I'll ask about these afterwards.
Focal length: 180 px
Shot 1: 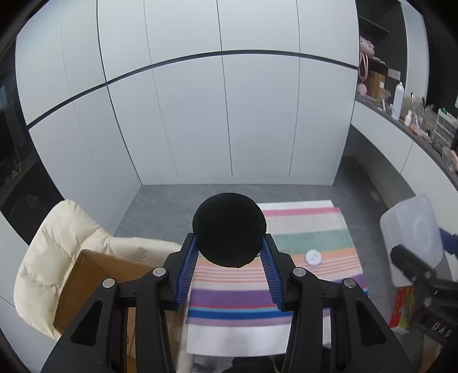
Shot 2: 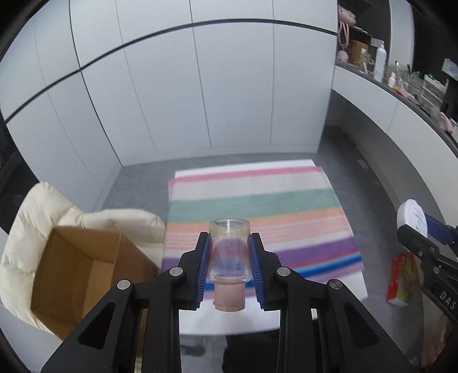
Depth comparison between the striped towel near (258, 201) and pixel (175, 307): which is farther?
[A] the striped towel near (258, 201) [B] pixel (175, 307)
[A] the striped towel near (258, 201)
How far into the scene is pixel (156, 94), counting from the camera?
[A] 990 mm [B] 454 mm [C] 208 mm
[A] 990 mm
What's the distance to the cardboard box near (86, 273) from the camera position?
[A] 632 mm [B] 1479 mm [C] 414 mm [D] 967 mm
[C] 414 mm
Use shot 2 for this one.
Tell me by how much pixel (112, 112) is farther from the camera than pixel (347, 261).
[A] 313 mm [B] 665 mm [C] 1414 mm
[B] 665 mm
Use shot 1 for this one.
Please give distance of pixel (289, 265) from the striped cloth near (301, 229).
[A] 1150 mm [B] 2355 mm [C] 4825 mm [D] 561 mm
[D] 561 mm
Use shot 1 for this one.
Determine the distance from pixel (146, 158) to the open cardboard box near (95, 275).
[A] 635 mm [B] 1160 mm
[B] 1160 mm
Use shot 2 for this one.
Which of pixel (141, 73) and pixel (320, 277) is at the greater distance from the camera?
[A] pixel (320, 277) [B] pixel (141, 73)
[B] pixel (141, 73)
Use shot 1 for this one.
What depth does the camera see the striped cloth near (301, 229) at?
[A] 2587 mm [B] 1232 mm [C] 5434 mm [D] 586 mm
[D] 586 mm
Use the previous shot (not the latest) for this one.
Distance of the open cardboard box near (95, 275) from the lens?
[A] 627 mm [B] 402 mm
[B] 402 mm
